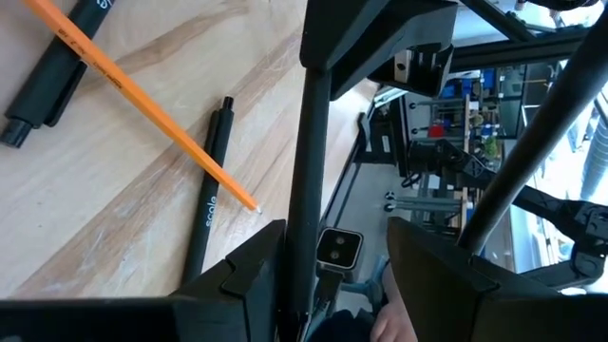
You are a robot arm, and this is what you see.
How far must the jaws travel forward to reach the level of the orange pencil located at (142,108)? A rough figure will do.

Approx. 44 millimetres.

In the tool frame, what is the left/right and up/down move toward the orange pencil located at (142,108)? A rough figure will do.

85 millimetres to the left and 36 millimetres up.

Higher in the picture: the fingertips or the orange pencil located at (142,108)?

The orange pencil located at (142,108).

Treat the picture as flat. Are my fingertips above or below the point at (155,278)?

Above.

